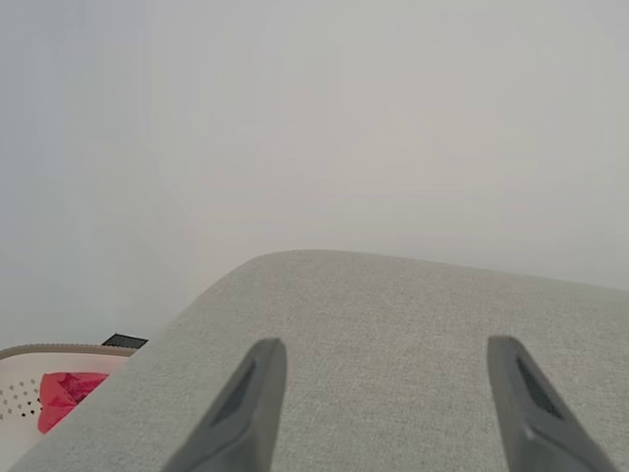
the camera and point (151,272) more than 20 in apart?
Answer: Yes
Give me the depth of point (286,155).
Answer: 27.2 in
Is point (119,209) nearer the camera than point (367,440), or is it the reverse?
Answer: Point (367,440)
